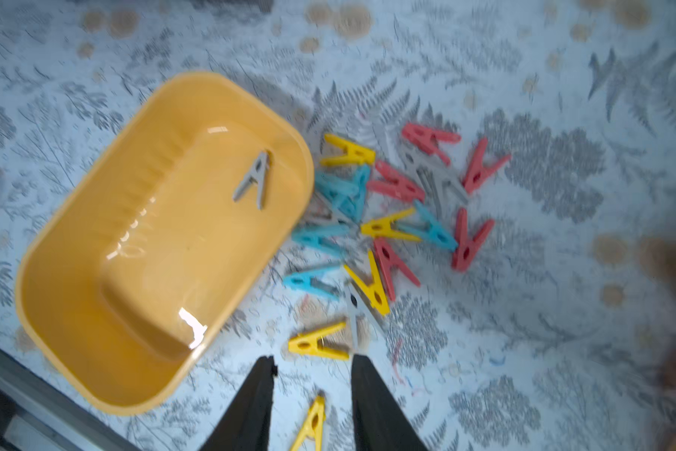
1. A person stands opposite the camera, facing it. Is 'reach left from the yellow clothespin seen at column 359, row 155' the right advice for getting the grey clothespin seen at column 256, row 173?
no
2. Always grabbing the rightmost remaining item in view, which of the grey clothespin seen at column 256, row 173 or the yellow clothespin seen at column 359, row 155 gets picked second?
the grey clothespin
